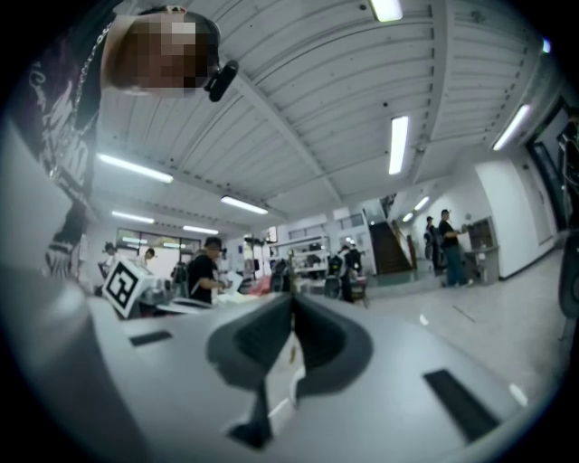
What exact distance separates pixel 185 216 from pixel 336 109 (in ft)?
14.977

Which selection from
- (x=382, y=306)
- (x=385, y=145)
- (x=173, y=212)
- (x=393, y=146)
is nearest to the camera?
(x=393, y=146)

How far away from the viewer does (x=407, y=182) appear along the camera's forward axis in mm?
2755

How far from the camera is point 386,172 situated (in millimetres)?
2626

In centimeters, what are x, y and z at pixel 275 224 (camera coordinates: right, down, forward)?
(-65.0, -12.2, 484.4)

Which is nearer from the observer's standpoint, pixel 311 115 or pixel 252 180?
pixel 311 115

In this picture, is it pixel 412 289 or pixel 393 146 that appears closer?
pixel 393 146

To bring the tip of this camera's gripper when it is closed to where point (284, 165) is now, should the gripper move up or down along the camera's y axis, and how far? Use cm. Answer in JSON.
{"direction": "up", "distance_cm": 118.9}

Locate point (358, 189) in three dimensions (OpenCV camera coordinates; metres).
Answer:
(1.764, -1.047, 3.389)

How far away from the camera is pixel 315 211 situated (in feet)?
13.618

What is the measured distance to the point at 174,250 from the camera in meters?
4.546

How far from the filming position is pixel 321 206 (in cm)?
406.3

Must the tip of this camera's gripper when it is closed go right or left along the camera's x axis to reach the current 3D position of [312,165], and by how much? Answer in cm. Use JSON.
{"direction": "right", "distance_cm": 31.6}

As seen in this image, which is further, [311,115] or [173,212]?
[173,212]

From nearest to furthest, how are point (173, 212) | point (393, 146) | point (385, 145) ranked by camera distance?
point (393, 146) → point (385, 145) → point (173, 212)

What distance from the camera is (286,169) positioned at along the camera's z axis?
2429 millimetres

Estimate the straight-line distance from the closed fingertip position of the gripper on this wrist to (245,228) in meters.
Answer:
5.473

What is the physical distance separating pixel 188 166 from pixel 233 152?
893 millimetres

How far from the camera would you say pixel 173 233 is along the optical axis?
433.6 cm

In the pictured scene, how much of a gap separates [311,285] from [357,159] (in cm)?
298.3

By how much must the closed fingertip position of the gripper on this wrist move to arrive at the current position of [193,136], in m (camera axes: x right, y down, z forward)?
(-1.352, -1.301, 1.270)

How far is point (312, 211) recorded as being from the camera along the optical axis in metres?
4.204

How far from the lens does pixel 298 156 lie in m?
2.132

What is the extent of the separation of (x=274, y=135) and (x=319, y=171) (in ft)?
3.163

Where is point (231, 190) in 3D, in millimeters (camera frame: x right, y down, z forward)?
(-1405, -852, 2836)

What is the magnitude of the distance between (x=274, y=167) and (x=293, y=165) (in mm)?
350

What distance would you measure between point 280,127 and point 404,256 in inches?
234.04
